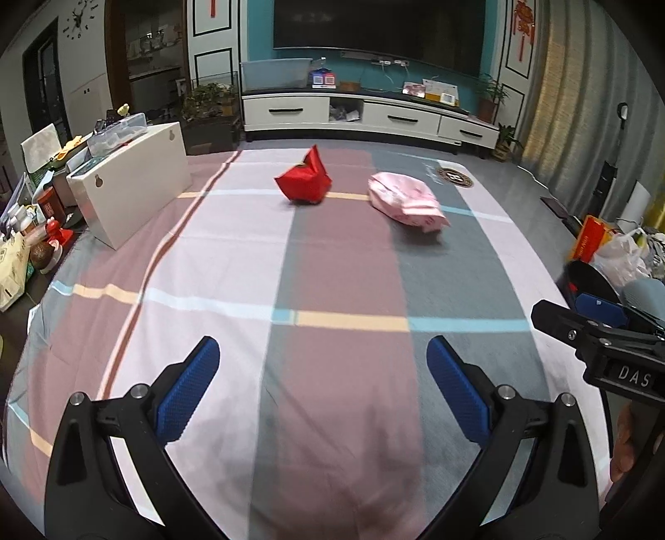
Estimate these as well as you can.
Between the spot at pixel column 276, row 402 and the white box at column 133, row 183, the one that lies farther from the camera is the white box at column 133, row 183.
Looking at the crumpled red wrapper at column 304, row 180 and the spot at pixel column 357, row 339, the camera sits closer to the spot at pixel column 357, row 339.
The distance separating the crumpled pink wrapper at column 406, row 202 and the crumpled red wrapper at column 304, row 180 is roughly 131 mm.
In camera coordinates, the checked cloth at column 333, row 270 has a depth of 261 mm.
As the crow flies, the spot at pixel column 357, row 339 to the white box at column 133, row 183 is 344 mm.
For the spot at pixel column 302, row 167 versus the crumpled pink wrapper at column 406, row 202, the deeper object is the spot at pixel column 302, row 167.
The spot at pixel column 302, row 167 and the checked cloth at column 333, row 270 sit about 157 mm from each other.
